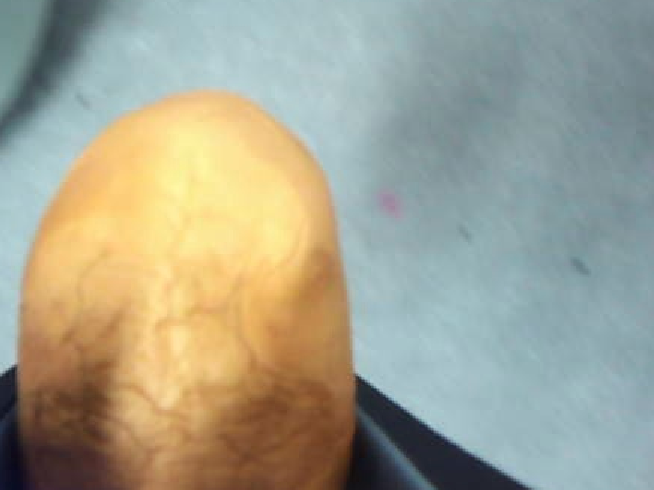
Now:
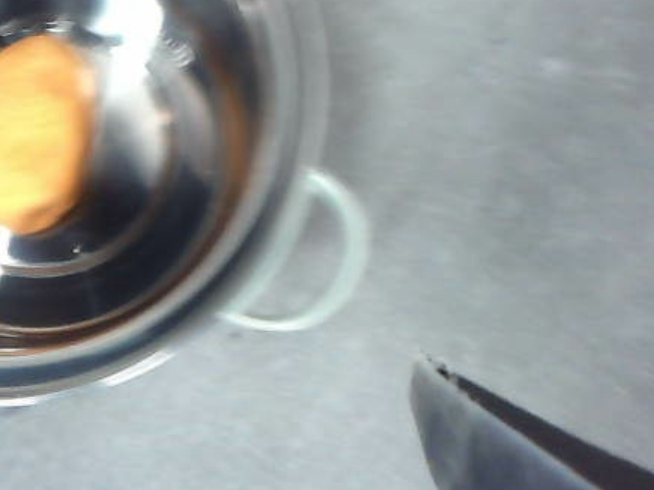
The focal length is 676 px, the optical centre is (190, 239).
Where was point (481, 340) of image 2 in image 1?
[364, 17]
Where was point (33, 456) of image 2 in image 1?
out of view
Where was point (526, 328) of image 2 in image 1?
out of view
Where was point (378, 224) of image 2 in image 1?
out of view
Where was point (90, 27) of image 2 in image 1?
out of view
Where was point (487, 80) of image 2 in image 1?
out of view
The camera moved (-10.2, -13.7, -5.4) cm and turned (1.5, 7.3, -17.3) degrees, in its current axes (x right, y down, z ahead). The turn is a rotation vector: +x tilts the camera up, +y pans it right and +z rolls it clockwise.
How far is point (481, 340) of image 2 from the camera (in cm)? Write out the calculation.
In image 1: (364, 17)
Lens distortion: small
Without the rotation = (364, 17) rotated by (-1.5, -7.3, 17.3) degrees = (328, 89)
Parallax in y = 89 - 340 = -251 px
Pixels from centre = 89 - 239 = -150 px
Depth = (focal length · move down - pixels from centre · move ahead) / parallax = (676 · (-13.7) - (-150) · (-5.4)) / (-251) = (-9261.2 - 810) / (-251) = -10071.2 / (-251) = 40.1 cm
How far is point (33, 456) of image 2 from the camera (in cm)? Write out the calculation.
In image 1: out of view, so can't triangulate
Estimated depth ≈ 38.0 cm
